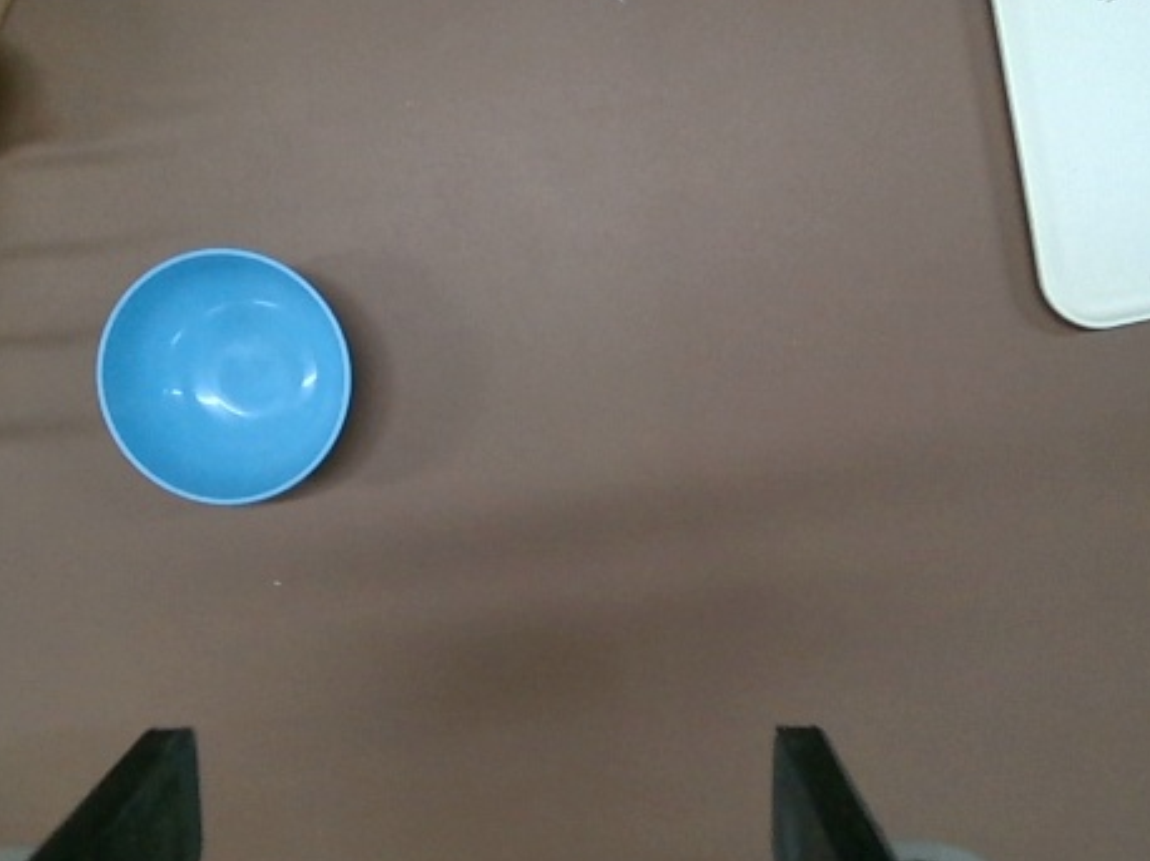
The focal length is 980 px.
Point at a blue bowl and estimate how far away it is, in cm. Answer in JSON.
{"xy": [222, 357], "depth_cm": 54.9}
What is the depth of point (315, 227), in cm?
55.6
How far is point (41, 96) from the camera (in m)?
0.555
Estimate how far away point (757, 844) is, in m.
0.572
